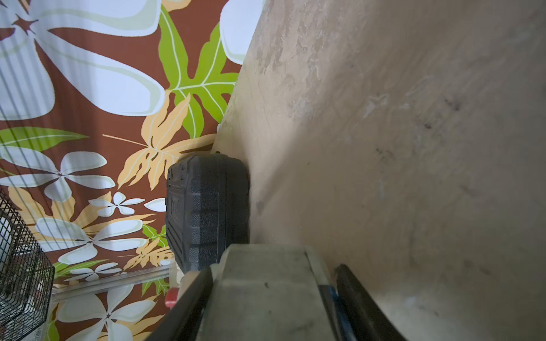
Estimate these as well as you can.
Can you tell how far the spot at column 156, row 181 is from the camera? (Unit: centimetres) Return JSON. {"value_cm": 42.2}
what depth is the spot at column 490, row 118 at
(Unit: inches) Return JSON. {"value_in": 3.0}
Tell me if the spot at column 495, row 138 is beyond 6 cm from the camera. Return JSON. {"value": true}
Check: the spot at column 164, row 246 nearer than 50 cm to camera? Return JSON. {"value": false}
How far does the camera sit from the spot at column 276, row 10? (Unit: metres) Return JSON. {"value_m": 0.205}
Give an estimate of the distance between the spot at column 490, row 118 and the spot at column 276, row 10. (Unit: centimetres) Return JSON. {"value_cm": 20.8}
